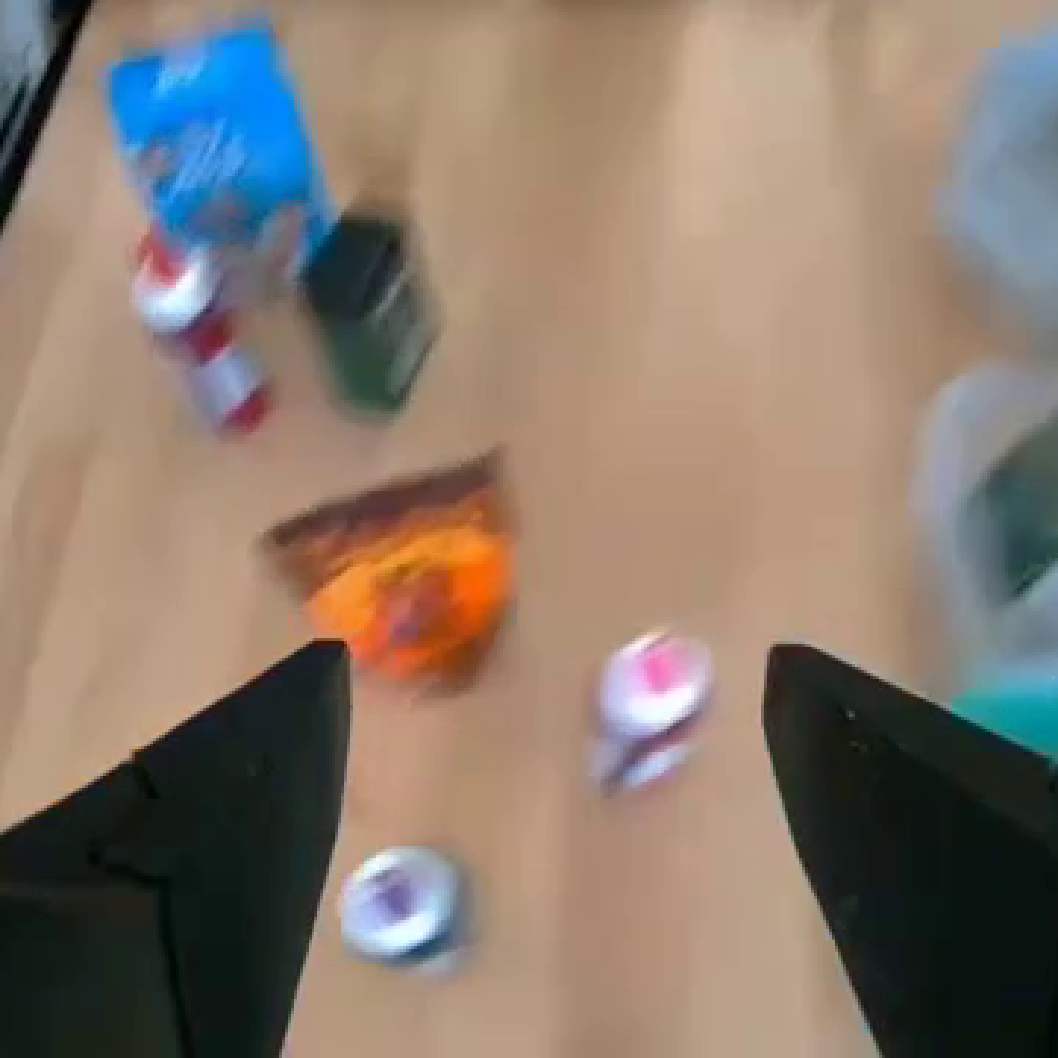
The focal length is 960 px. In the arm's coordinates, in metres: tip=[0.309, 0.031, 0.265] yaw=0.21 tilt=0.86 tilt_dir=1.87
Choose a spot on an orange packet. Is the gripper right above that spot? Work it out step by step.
Orange packet: pixel (395, 556)
Going straight down, the gripper lands at: (577, 927)
Offset right in the image ≈ -0.057 m
Offset up in the image ≈ 0.108 m
Image right, in the arm's axes = (cos(yaw), sin(yaw)) = (cos(0.21), sin(0.21)) = (0.978, 0.208)
Image up, in the arm's axes = (-sin(yaw), cos(yaw)) = (-0.208, 0.978)
Move = offset right · image right + offset up · image up = -0.057 · (0.978, 0.208) + 0.108 · (-0.208, 0.978) = (-0.078, 0.094) m
Goal = tip + move = (0.309, 0.031) + (-0.078, 0.094) = (0.231, 0.125) m
Distance to move = √((-0.078)² + 0.094²) = 0.122 m
Lined up (within 0.02 m)? 0.122 ≥ 0.02, so no
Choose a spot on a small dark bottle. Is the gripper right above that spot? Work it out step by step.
Small dark bottle: pixel (368, 298)
Going straight down, the gripper lands at: (577, 927)
Offset right in the image ≈ -0.075 m
Offset up in the image ≈ 0.234 m
Image right, in the arm's axes = (cos(yaw), sin(yaw)) = (cos(0.21), sin(0.21)) = (0.978, 0.208)
Image up, in the arm's axes = (-sin(yaw), cos(yaw)) = (-0.208, 0.978)
Move = offset right · image right + offset up · image up = -0.075 · (0.978, 0.208) + 0.234 · (-0.208, 0.978) = (-0.122, 0.213) m
Goal = tip + move = (0.309, 0.031) + (-0.122, 0.213) = (0.187, 0.244) m
Distance to move = √((-0.122)² + 0.213²) = 0.245 m
Lined up (within 0.02 m)? 0.245 ≥ 0.02, so no
